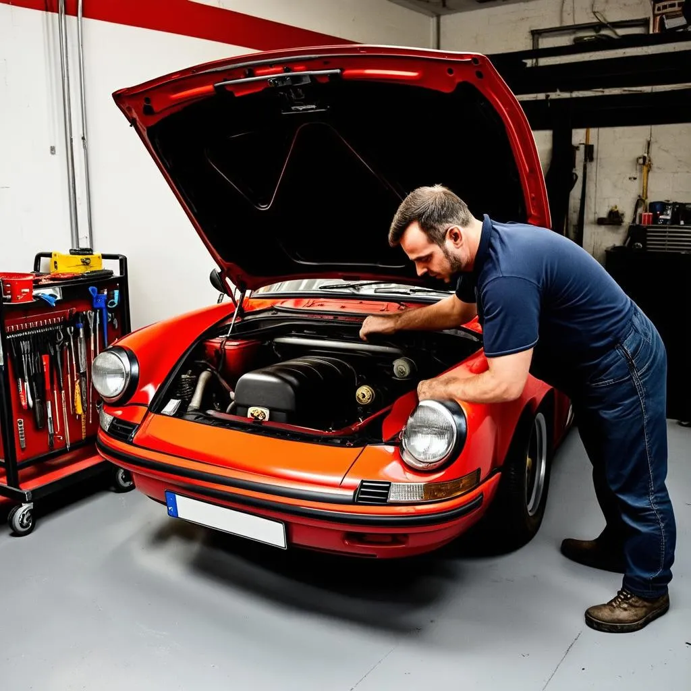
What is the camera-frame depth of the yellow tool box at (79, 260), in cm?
315.6
